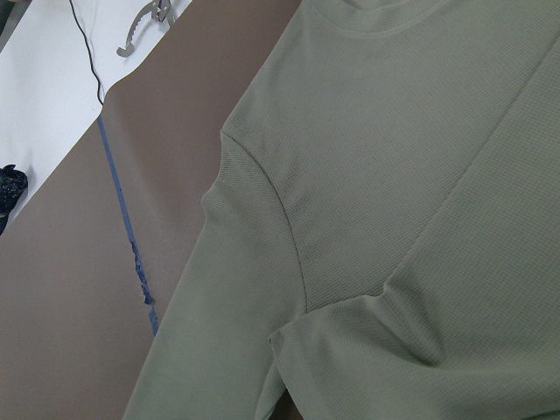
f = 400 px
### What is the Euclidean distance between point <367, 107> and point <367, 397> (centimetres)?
21.5 cm

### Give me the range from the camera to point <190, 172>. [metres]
0.430 m

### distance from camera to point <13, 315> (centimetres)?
61.6 cm

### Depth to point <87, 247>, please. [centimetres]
52.4 cm

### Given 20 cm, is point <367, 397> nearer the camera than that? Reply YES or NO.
NO

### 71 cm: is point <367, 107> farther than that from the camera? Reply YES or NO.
NO

